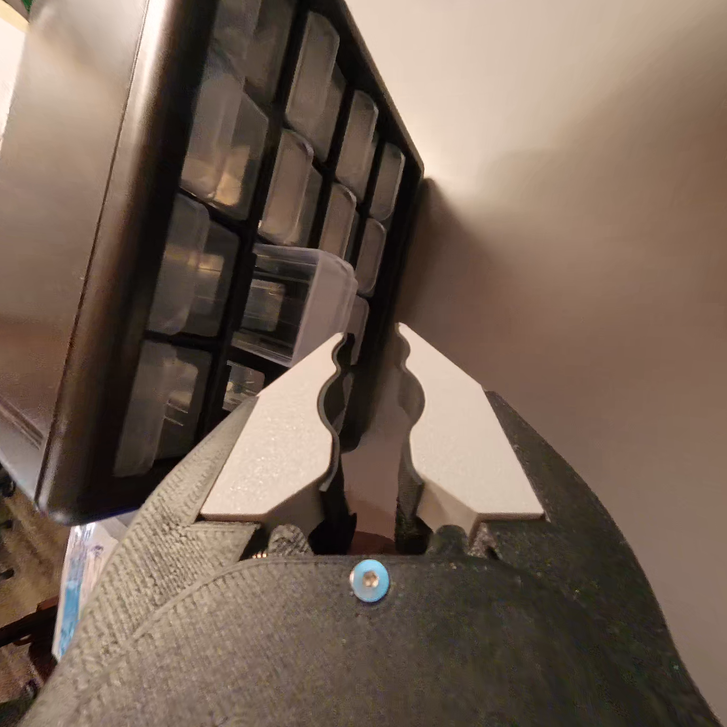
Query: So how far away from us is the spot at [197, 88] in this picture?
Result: Roughly 118 millimeters.
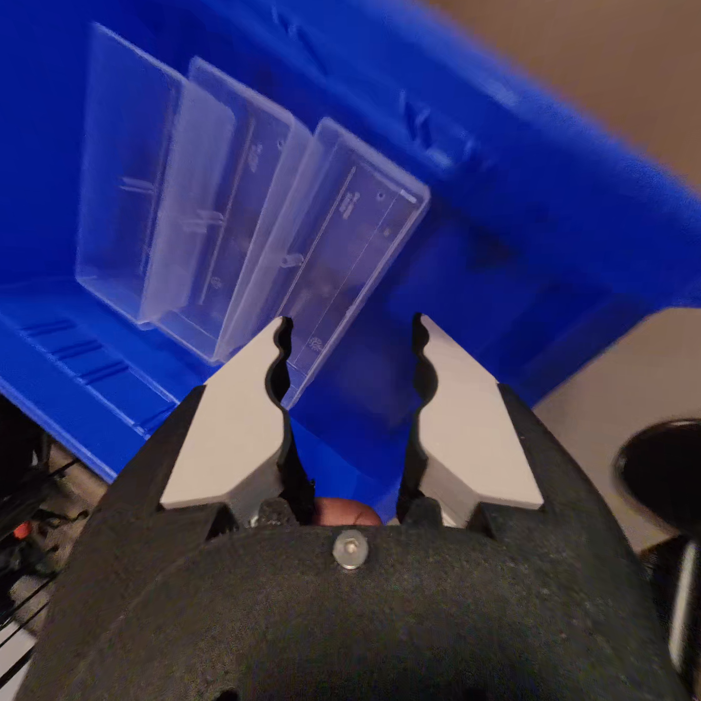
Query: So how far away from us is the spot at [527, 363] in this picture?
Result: Roughly 123 millimeters.
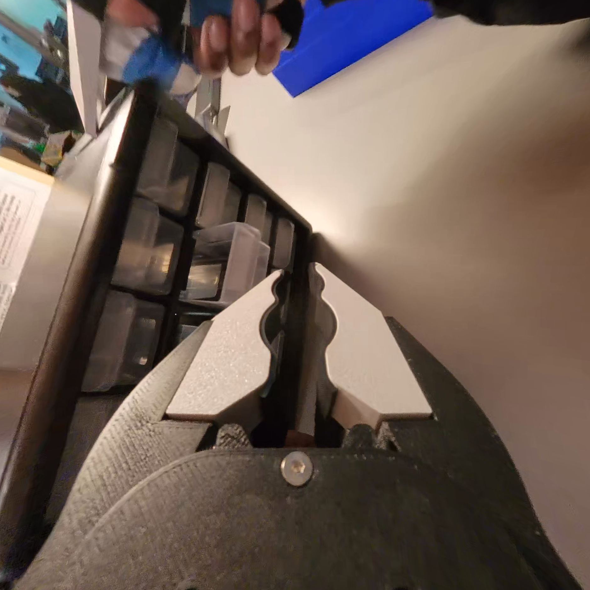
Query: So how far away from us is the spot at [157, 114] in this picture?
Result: Roughly 166 millimeters.
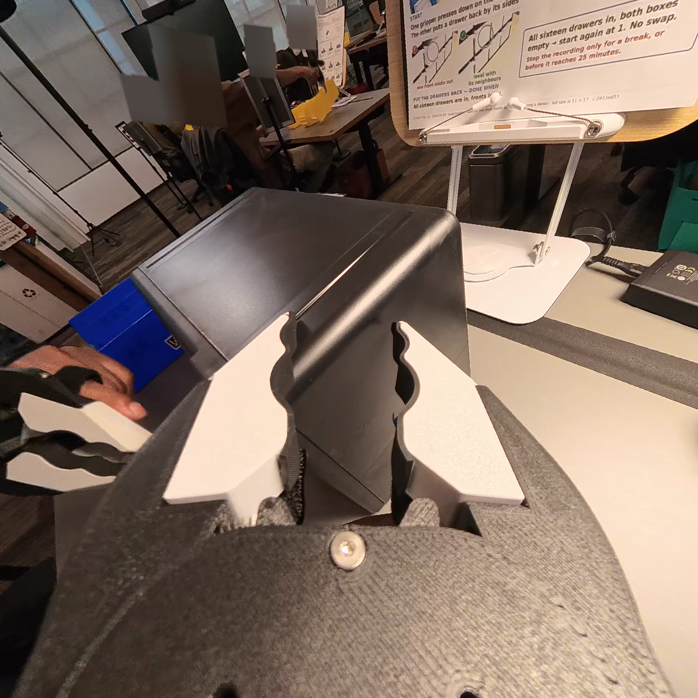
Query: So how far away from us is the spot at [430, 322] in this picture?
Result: Roughly 190 millimeters.
